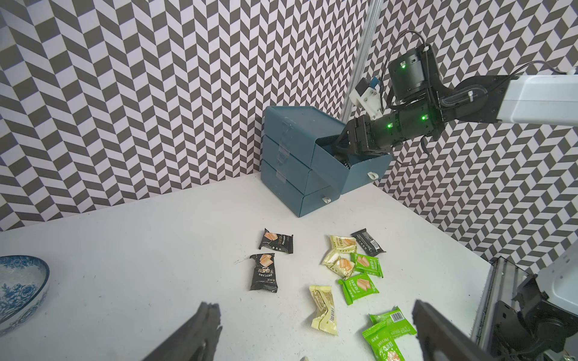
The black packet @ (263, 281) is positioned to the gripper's left.
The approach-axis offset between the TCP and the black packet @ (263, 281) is 0.22 metres.
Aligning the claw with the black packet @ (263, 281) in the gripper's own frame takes 0.08 metres to the left and 0.24 metres down.
